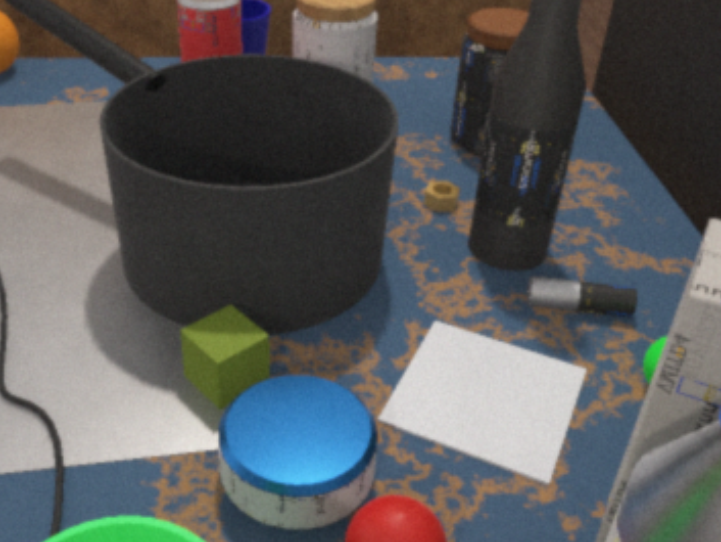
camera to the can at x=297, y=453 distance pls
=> 42.9 centimetres
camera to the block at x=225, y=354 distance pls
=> 48.0 centimetres
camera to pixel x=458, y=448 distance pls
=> 48.3 centimetres
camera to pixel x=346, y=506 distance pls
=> 43.1 centimetres
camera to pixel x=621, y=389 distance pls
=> 53.5 centimetres
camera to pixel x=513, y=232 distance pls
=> 60.8 centimetres
